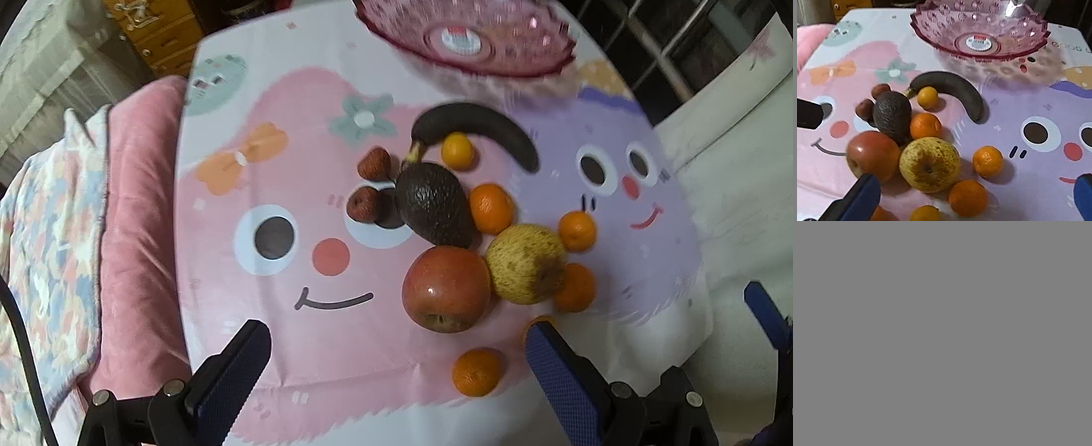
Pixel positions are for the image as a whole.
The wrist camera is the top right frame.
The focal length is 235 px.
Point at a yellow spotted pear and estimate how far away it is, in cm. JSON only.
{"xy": [930, 164], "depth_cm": 25.4}
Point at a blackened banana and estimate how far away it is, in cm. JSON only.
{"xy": [952, 89], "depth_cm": 37.9}
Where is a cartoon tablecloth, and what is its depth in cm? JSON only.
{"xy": [1053, 142], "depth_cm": 35.2}
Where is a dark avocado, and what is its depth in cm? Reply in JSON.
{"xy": [892, 116], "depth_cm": 29.9}
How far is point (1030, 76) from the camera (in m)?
0.448
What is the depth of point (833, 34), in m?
0.491
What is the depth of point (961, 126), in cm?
35.6
